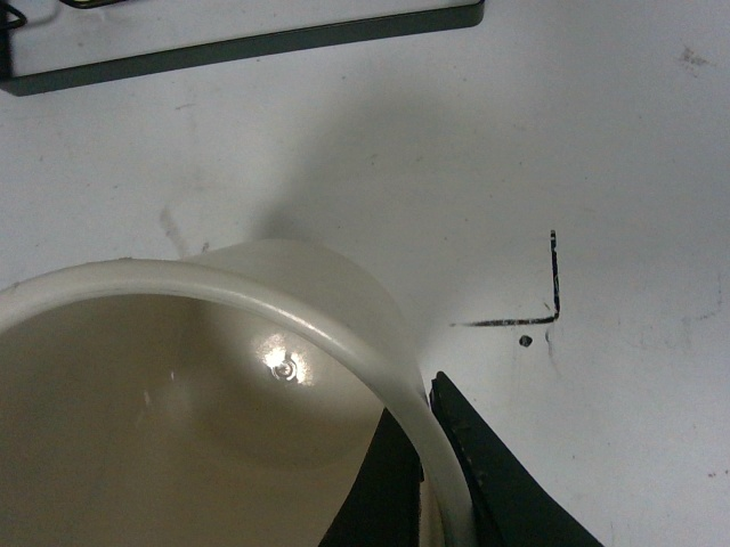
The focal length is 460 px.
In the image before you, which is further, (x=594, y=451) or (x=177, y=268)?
(x=594, y=451)

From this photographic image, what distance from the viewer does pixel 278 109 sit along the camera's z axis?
19.4 cm

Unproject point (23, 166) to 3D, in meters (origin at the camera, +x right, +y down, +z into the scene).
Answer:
(-0.164, -0.054, 0.215)

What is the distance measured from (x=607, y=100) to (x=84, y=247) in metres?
0.23

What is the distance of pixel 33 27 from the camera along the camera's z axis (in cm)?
21.0

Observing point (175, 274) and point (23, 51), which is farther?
point (23, 51)

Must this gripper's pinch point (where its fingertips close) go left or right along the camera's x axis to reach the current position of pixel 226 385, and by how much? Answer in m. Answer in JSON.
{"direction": "left", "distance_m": 0.055}

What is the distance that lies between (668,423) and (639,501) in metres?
0.03

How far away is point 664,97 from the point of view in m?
0.17

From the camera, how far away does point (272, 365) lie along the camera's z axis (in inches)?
6.16

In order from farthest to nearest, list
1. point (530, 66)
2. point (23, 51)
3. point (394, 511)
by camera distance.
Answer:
point (23, 51), point (530, 66), point (394, 511)

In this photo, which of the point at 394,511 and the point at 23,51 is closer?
the point at 394,511

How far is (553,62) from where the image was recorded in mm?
175

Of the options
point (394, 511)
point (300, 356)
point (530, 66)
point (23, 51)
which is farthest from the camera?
point (23, 51)

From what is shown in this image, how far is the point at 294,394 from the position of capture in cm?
15.6

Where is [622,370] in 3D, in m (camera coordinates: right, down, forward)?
(0.096, 0.035, 0.169)

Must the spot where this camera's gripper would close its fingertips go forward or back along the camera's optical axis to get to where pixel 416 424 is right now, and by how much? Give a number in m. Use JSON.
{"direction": "back", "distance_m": 0.032}

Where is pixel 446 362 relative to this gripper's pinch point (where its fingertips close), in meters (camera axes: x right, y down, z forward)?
(0.024, 0.011, 0.081)

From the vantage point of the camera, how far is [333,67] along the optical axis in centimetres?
19.1

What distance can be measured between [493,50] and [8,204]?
0.23m

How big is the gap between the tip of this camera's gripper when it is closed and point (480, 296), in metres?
0.09

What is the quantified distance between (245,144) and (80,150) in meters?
0.08

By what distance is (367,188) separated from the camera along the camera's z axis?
0.19 metres

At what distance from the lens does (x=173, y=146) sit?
0.20 m

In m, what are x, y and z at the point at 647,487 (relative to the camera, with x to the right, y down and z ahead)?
(0.105, 0.078, 0.168)

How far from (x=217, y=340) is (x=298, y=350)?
0.03 metres

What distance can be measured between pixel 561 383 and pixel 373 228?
0.10 m
